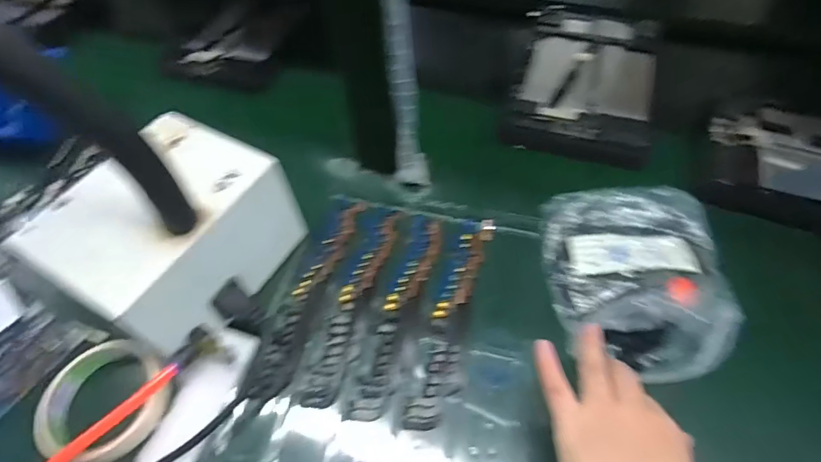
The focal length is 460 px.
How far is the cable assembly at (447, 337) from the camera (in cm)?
38.8
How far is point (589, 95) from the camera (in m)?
0.521
